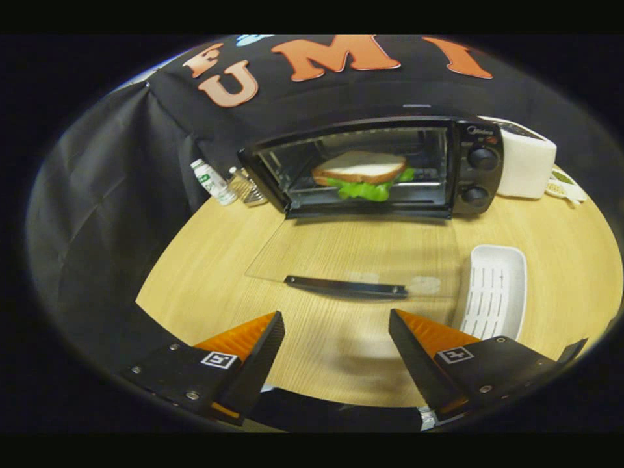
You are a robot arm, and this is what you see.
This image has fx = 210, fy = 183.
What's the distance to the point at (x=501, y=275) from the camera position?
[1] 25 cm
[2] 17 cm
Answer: [2] 17 cm
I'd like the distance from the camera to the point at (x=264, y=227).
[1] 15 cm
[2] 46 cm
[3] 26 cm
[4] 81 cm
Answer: [2] 46 cm
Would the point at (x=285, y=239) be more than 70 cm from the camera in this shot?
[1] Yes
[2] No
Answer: [2] No
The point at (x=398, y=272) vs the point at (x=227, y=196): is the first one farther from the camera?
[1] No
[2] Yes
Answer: [1] No
